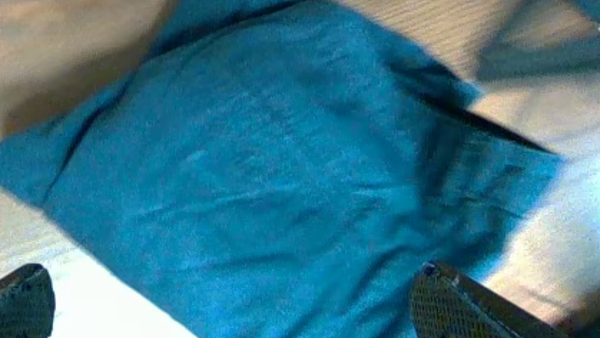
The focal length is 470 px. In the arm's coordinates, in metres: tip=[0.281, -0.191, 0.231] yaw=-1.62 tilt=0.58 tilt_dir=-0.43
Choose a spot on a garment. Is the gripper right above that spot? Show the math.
Garment: pixel (279, 166)
Where the gripper would land: (153, 196)
Gap right in the image ≈ 0.089 m
Gap up in the image ≈ 0.020 m
Image right, in the arm's axes = (cos(yaw), sin(yaw)) = (cos(-1.62), sin(-1.62)) = (-0.049, -0.999)
Image up, in the arm's axes = (-sin(yaw), cos(yaw)) = (0.999, -0.049)
Move = gap right × image right + gap up × image up = 0.089 × (-0.049, -0.999) + 0.020 × (0.999, -0.049) = (0.016, -0.090) m
New position = tip + move = (0.281, -0.191) + (0.016, -0.090) = (0.297, -0.281) m
Length of the move = √(0.016² + (-0.090)²) = 0.091 m
Lined up (within 0.02 m)? 0.091 ≥ 0.02, so no
